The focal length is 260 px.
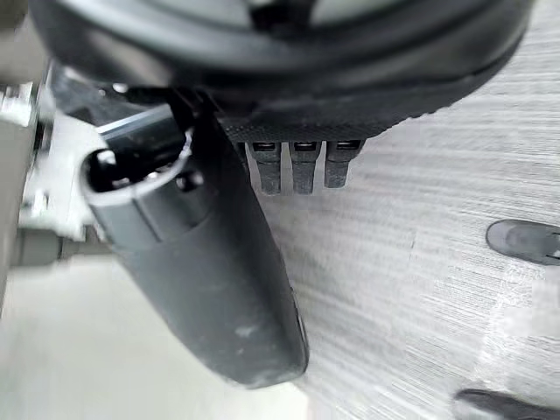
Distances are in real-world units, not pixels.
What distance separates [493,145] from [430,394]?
1.631ft

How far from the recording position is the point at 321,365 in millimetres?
652

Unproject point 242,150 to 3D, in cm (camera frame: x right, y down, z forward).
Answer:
(-1.8, -2.8, 11.7)

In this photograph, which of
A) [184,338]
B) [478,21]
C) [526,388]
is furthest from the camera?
[526,388]

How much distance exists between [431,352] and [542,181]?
1.225 feet

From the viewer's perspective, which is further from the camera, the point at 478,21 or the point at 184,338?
the point at 184,338

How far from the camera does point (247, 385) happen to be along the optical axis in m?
0.081

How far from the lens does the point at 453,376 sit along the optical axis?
0.510 m

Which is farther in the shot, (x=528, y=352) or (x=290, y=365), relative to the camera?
(x=528, y=352)

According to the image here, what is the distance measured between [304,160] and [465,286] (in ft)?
1.706

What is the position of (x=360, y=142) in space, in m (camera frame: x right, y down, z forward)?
(0.031, -0.029, 0.110)

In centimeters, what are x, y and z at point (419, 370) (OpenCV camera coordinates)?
(27.4, 31.9, 53.9)

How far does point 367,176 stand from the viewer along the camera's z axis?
622 mm

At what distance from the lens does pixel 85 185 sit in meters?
0.048

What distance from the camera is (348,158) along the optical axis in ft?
0.445

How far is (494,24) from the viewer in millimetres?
42

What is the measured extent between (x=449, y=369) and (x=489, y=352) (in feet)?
0.264

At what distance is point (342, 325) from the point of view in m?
0.631

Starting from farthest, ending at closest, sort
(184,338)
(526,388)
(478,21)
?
(526,388) → (184,338) → (478,21)

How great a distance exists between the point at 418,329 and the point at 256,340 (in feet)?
1.937

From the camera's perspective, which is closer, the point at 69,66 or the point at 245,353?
the point at 69,66

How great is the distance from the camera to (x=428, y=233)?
0.546 m

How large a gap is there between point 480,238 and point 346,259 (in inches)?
10.57
